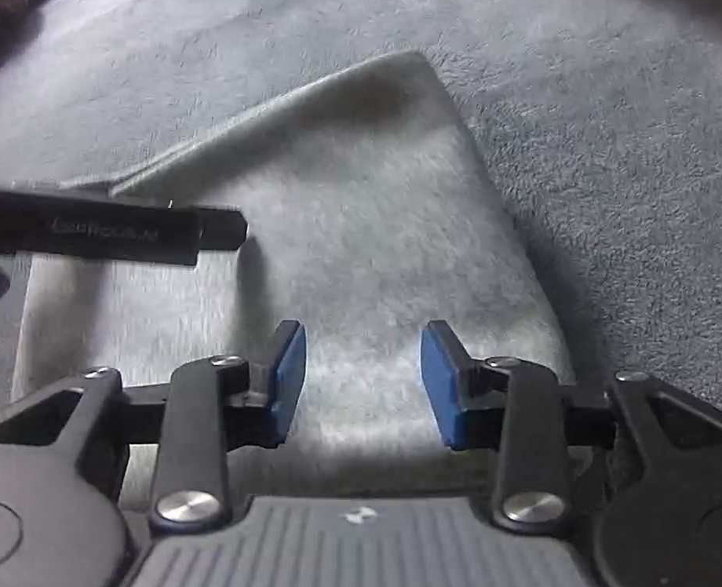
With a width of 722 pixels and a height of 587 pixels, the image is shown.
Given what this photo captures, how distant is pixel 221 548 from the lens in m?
0.057

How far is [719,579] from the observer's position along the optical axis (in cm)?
4.5

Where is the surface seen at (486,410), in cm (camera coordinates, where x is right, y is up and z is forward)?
(2.1, -2.0, 9.6)

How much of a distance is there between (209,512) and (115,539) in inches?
0.46

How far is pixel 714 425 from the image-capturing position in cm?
7.4

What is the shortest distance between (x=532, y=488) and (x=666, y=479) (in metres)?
0.017

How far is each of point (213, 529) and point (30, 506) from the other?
22 millimetres

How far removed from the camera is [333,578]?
5.3 centimetres

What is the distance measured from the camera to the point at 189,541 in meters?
0.057

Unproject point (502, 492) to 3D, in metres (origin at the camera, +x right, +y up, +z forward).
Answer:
(0.017, -0.024, 0.066)

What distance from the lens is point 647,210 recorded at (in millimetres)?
278

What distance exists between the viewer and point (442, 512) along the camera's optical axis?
0.064 m

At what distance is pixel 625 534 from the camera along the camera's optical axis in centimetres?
5.5

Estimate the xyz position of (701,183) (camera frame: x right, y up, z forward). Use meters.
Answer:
(0.187, 0.056, 0.278)

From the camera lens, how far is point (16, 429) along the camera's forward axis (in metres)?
0.075

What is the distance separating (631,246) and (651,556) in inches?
9.69
